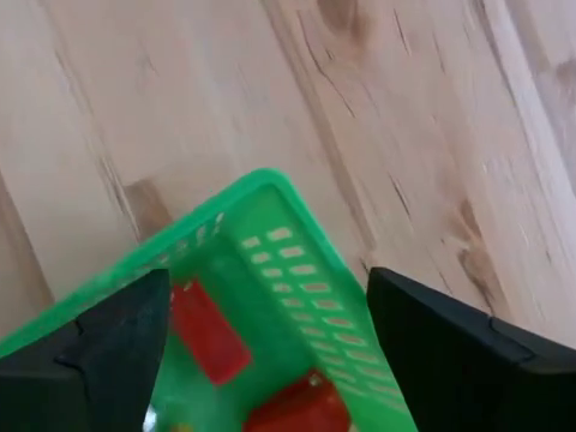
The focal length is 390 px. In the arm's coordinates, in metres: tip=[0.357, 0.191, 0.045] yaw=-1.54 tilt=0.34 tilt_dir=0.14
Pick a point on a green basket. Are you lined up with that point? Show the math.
Green basket: pixel (249, 244)
Going straight down, the gripper lands at: (273, 264)
Gap right in the picture: about -0.009 m
Gap up in the picture: about 0.007 m
Picture right, in the arm's axes = (cos(yaw), sin(yaw)) = (cos(-1.54), sin(-1.54)) = (0.031, -1.000)
Picture up, in the arm's axes = (-sin(yaw), cos(yaw)) = (1.000, 0.031)
Move = gap right * picture right + gap up * picture up = -0.009 * (0.031, -1.000) + 0.007 * (1.000, 0.031) = (0.007, 0.009) m
Target = tip + move = (0.357, 0.191) + (0.007, 0.009) = (0.364, 0.200) m
Length of the move = sqrt(0.007^2 + 0.009^2) = 0.011 m
Lined up (within 0.02 m)? 0.011 < 0.02, so yes
